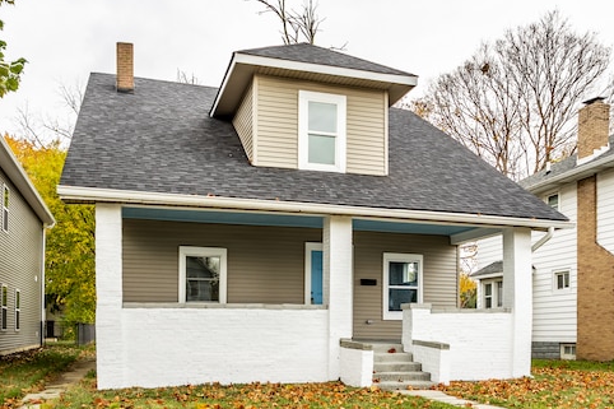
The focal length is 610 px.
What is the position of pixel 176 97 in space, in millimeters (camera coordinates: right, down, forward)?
(-3075, -2518, 14420)

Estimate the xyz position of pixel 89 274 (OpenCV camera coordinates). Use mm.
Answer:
(-8231, 2653, 23060)

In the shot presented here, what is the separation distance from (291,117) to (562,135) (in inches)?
750

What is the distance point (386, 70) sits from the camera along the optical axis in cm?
1222

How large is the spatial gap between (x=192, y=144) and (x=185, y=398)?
5.33m

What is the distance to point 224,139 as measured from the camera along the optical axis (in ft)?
40.8

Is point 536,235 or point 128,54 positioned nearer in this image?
point 128,54

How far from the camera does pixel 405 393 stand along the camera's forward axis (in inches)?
360

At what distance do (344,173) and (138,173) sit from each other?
3.98 m

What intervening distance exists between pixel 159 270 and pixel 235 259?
4.87 ft

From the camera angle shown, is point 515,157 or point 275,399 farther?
point 515,157

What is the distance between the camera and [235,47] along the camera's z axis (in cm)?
3065

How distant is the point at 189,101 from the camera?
14329mm

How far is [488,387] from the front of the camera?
9826 millimetres

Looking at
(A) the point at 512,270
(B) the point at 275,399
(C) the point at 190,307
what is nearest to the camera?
(B) the point at 275,399

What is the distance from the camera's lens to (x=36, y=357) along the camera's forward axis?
1594 cm

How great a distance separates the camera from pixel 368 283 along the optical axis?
1326cm

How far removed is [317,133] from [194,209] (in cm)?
317

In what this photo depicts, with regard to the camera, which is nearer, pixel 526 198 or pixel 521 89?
pixel 526 198

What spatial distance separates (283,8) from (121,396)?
715 inches

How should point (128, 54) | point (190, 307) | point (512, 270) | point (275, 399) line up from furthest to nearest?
point (128, 54)
point (512, 270)
point (190, 307)
point (275, 399)

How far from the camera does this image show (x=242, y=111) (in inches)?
495

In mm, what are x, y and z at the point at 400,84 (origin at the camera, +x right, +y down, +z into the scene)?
(1865, -2388, 12285)
